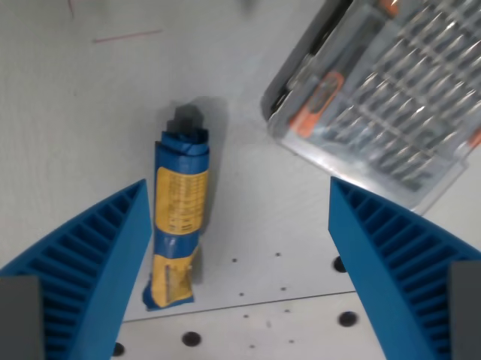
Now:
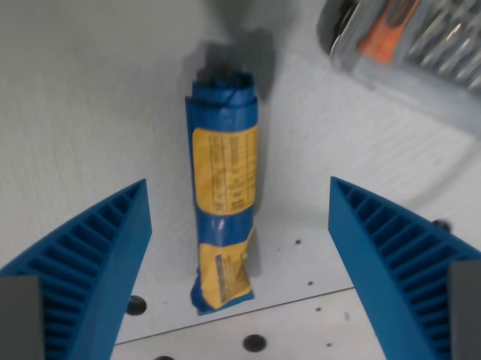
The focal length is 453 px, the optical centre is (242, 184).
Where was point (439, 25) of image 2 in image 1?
[346, 116]
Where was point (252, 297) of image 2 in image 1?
[193, 301]
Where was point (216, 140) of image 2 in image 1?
[175, 178]
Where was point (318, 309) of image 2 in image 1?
[245, 316]
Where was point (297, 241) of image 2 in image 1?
[234, 260]
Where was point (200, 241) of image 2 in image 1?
[154, 253]
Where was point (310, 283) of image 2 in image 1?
[241, 294]
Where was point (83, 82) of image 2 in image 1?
[77, 119]
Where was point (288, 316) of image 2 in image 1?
[221, 320]
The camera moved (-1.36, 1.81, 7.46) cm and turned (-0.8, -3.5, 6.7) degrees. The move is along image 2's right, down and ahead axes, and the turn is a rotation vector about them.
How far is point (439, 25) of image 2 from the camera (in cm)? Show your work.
Same point in image 1: (346, 116)
Lens distortion: small
Without the rotation = (346, 116) rotated by (0.8, 3.5, -6.7) degrees = (367, 95)
Shift in x = 367 - 439 = -72 px
Pixels from centre = 367 - 242 = 125 px
Depth = (focal length * move right - pixels from centre * move ahead) / shift = (453 * (-1.36) - 125 * 7.46) / (-72) = (-616.08 - 932.5) / (-72) = -1548.58 / (-72) = 21.5 cm
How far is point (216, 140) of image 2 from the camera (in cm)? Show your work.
Same point in image 1: (175, 178)
Lens distortion: small
Without the rotation = (175, 178) rotated by (0.8, 3.5, -6.7) degrees = (202, 178)
Shift in y = 178 - 140 = 38 px
Pixels from centre = 178 - 184 = -6 px
Depth = (focal length * move down - pixels from centre * move ahead) / shift = (453 * 1.81 - (-6) * 7.46) / 38 = (819.93 - (-44.76)) / 38 = 864.69 / 38 = 22.8 cm
